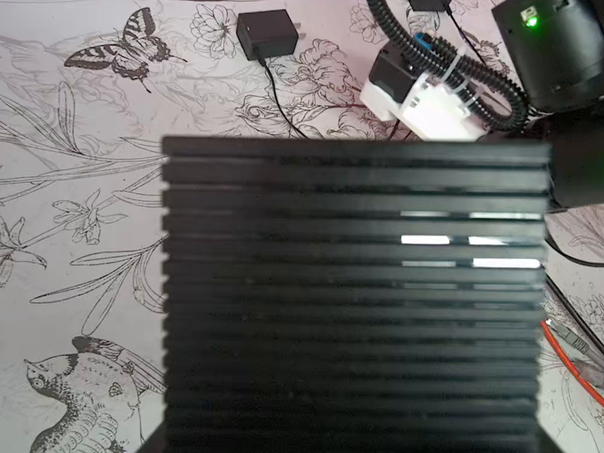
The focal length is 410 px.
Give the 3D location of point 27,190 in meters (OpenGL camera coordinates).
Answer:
(-0.186, 0.025, -0.305)

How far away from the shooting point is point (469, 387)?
6.8 cm

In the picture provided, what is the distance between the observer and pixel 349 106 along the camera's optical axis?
404mm

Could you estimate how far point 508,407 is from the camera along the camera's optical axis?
6.8 cm

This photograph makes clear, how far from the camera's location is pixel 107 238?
30.7 cm

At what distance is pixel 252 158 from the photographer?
0.222 feet

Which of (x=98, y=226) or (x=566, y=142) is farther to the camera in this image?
(x=98, y=226)

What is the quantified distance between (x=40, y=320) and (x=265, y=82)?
0.808 ft

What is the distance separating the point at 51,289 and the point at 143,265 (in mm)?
54

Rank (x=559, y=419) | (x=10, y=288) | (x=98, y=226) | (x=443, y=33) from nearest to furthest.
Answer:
1. (x=10, y=288)
2. (x=98, y=226)
3. (x=559, y=419)
4. (x=443, y=33)

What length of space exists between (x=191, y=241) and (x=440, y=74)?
0.752ft

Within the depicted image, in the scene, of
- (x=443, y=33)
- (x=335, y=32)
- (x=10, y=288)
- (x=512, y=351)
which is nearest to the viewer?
(x=512, y=351)

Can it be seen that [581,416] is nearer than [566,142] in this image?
No

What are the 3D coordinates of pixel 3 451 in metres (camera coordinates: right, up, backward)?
(-0.162, -0.114, -0.256)

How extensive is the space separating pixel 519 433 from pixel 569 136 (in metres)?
0.20

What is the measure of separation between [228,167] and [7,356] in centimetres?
27.0

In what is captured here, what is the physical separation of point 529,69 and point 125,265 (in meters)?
0.28

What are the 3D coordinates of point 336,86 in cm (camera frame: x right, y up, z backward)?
(3.6, 13.4, -40.8)

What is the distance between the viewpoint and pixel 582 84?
0.19 metres

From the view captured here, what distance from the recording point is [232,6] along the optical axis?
411 mm

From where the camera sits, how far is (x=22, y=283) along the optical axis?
0.936ft

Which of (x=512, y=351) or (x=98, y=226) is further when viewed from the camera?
(x=98, y=226)

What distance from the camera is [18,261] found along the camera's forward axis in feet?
0.95
